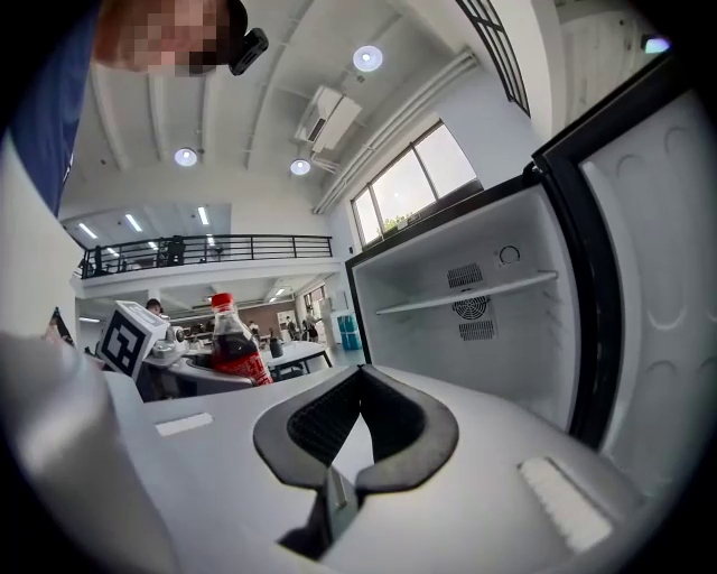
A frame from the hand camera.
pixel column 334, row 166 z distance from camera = 422 centimeters
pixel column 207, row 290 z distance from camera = 400 centimeters
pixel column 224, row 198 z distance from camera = 364 centimeters
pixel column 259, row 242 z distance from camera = 420 centimeters
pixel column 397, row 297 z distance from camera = 48 centimeters
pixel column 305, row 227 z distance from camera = 509 centimeters
